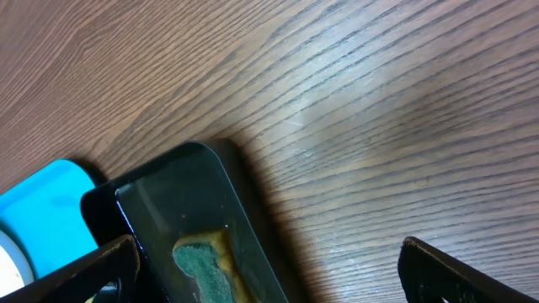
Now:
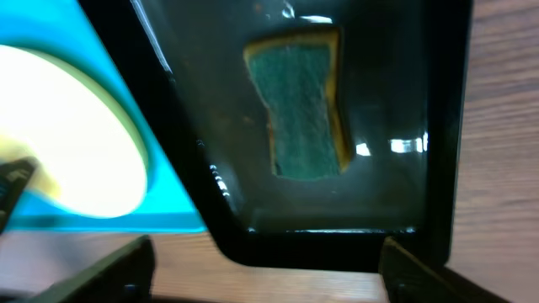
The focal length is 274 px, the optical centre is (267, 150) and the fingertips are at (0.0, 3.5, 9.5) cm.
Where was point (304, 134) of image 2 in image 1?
[212, 297]
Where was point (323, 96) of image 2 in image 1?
[219, 270]
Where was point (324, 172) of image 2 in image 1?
out of view
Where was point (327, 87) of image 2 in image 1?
[220, 264]
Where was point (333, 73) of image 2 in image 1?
[223, 255]
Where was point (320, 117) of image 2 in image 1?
[222, 284]
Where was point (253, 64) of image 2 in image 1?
[174, 254]
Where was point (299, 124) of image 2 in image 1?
[207, 291]
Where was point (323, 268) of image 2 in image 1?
out of view
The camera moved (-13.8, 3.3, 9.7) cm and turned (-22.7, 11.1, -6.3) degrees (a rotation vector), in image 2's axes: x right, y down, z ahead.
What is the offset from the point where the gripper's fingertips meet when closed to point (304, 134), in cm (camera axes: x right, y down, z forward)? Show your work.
Match in image 1: (212, 297)
Lens distortion: small
Corrected for the turn = (212, 297) rotated by (22.7, -11.1, 6.3) degrees = (154, 172)
Disparity in x = 154 - 304 = -150 px
Pixels from centre = 154 - 267 = -113 px
Depth = (focal length * move right - pixels from centre * move ahead) / disparity = (274 * (-13.8) - (-113) * 9.7) / (-150) = (-3781.2 - (-1096.1)) / (-150) = -2685.1 / (-150) = 17.9 cm
Right of the camera = (x - centre x) * depth / focal length = (304 - 267) * 17.9 / 274 = 2.4 cm
Down from the camera = (y - centre y) * depth / focal length = (134 - 150) * 17.9 / 274 = -1.0 cm
Offset = (right, down, depth) - fingertips = (2.4, -1.0, 17.9) - (0.0, 3.5, 9.5) = (2.4, -4.5, 8.4) cm
Would closing now pinch that exact spot? no
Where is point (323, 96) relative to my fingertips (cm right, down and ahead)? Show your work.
Match in image 1: (219, 270)
Lens distortion: small
Corrected for the turn = (219, 270) rotated by (22.7, -11.1, 6.3) degrees = (161, 149)
Disparity in x = 161 - 323 = -162 px
Pixels from centre = 161 - 267 = -106 px
Depth = (focal length * move right - pixels from centre * move ahead) / disparity = (274 * (-13.8) - (-106) * 9.7) / (-162) = (-3781.2 - (-1028.2)) / (-162) = -2753 / (-162) = 17.0 cm
Right of the camera = (x - centre x) * depth / focal length = (323 - 267) * 17.0 / 274 = 3.5 cm
Down from the camera = (y - centre y) * depth / focal length = (96 - 150) * 17.0 / 274 = -3.4 cm
Offset = (right, down, depth) - fingertips = (3.5, -3.4, 17.0) - (0.0, 3.5, 9.5) = (3.5, -6.9, 7.5) cm
Would closing now pinch that exact spot? no
